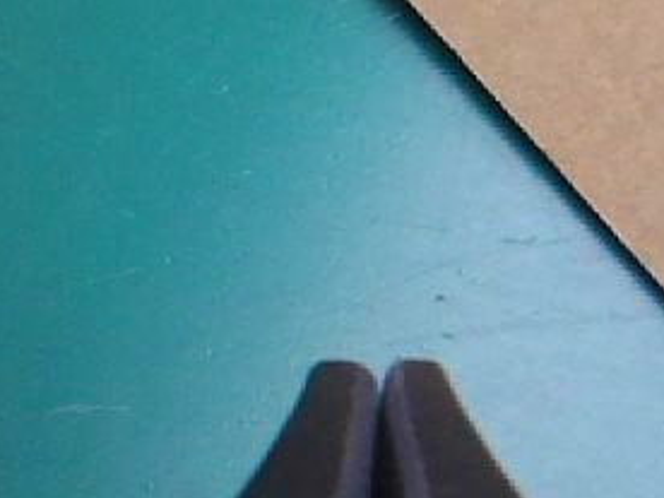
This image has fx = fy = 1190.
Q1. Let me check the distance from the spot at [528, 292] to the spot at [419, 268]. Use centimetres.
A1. Roughly 2.3 centimetres.

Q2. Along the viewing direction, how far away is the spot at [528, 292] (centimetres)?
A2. Roughly 24.8 centimetres.

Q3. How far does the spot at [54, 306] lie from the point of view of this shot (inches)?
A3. Roughly 10.0 inches.

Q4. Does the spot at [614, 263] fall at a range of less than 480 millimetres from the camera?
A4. Yes.

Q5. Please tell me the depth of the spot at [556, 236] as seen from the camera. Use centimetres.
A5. Roughly 25.2 centimetres.

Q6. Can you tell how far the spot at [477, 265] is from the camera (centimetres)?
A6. Roughly 25.1 centimetres.

